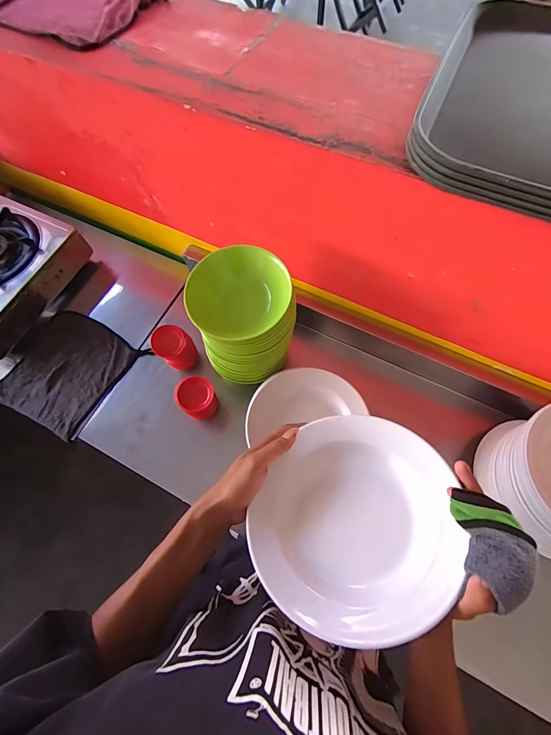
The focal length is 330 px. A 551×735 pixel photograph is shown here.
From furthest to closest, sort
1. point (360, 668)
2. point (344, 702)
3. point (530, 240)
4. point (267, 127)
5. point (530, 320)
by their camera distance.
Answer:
point (530, 320)
point (267, 127)
point (530, 240)
point (360, 668)
point (344, 702)

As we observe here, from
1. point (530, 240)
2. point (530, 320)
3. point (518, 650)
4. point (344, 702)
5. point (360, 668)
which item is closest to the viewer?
point (344, 702)

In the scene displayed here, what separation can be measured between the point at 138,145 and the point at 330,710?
80.2 centimetres

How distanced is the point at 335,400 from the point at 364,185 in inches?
13.52

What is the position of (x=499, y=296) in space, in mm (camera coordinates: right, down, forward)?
(345, -109, 503)

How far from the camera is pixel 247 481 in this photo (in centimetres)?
35.8

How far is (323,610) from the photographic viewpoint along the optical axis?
30.1 centimetres

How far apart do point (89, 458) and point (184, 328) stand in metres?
1.05

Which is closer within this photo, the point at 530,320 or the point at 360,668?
the point at 360,668

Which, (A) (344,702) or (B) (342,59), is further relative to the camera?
(B) (342,59)

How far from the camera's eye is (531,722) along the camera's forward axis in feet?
3.67

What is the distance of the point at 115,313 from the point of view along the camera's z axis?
3.031ft

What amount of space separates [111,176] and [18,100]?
196 mm

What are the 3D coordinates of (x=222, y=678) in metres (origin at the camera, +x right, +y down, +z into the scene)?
(-0.039, 0.230, 0.242)

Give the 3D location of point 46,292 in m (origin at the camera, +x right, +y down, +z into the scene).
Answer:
(-0.567, -0.186, 0.808)

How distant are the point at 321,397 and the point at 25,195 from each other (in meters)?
1.08

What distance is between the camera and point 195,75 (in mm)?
504

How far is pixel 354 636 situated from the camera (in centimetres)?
28.3

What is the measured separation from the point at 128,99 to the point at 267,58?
0.23 m

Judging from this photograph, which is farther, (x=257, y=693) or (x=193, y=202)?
(x=193, y=202)

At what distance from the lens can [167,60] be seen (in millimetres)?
526

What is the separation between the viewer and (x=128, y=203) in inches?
31.39

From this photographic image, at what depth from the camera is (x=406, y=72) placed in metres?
0.50
